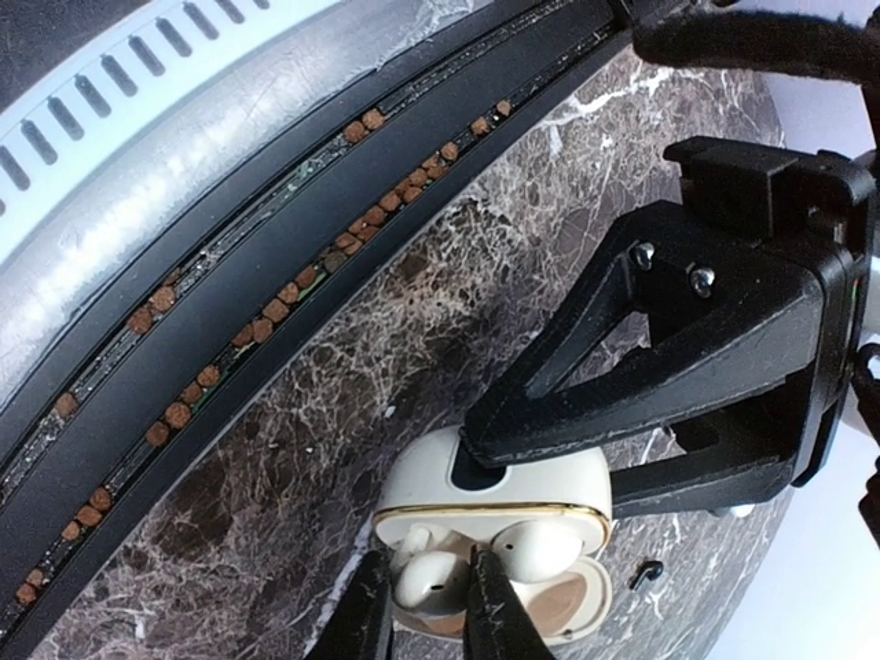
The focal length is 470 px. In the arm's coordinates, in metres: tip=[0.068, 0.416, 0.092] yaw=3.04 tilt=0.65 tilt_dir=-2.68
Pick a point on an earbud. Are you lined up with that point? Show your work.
Earbud: pixel (536, 550)
Going straight down, the gripper lands at: (428, 570)
Error right in the image ≈ 0.012 m
Error up in the image ≈ 0.011 m
Image right, in the arm's axes = (cos(yaw), sin(yaw)) = (cos(3.04), sin(3.04)) = (-0.995, 0.101)
Image up, in the arm's axes = (-sin(yaw), cos(yaw)) = (-0.101, -0.995)
Move = error right × image right + error up × image up = 0.012 × (-0.995, 0.101) + 0.011 × (-0.101, -0.995) = (-0.013, -0.010) m
Target = tip + move = (0.068, 0.416) + (-0.013, -0.010) = (0.055, 0.406) m
Distance to move = √((-0.013)² + (-0.010)²) = 0.016 m
Lined up (within 0.02 m)? 0.016 < 0.02, so yes
